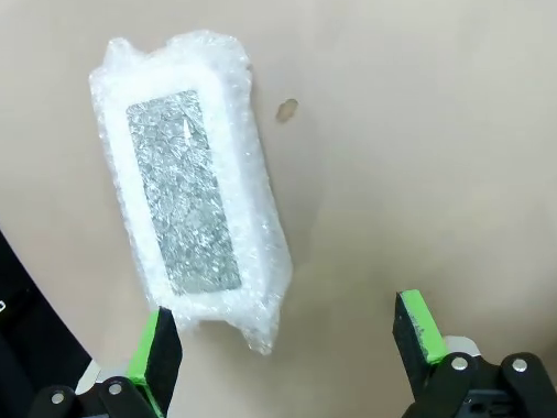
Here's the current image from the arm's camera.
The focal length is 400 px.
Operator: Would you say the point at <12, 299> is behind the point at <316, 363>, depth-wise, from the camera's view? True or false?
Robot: true
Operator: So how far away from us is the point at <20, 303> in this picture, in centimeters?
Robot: 37.5 cm
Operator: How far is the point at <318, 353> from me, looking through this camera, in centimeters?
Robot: 28.1 cm
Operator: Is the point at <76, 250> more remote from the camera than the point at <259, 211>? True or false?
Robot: true
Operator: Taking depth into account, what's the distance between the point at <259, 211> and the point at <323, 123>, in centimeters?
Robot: 7.1 cm
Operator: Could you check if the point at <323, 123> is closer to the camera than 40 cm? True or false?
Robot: true
